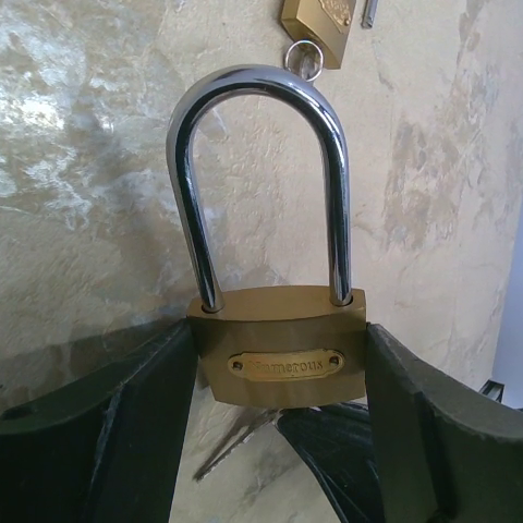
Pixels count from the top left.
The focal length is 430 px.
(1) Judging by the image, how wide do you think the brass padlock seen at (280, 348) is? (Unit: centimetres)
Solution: 4.5
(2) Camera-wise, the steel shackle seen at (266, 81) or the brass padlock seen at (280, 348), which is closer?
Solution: steel shackle
